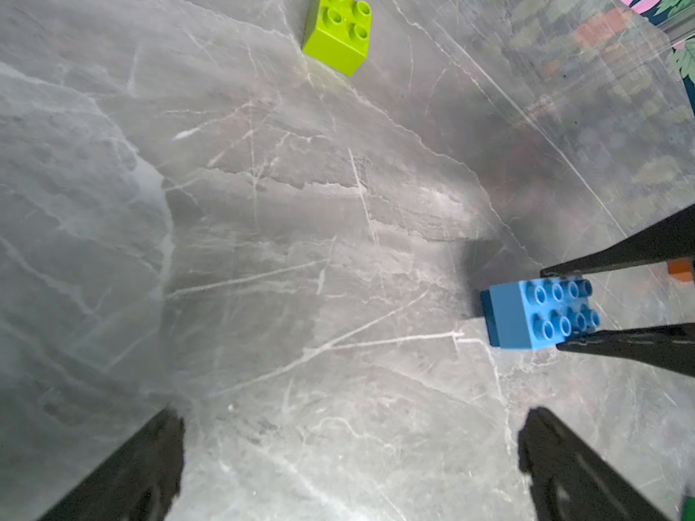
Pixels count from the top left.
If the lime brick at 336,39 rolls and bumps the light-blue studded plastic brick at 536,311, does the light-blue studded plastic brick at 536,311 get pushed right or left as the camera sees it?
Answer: right
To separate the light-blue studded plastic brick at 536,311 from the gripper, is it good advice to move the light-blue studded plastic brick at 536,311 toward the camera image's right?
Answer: yes
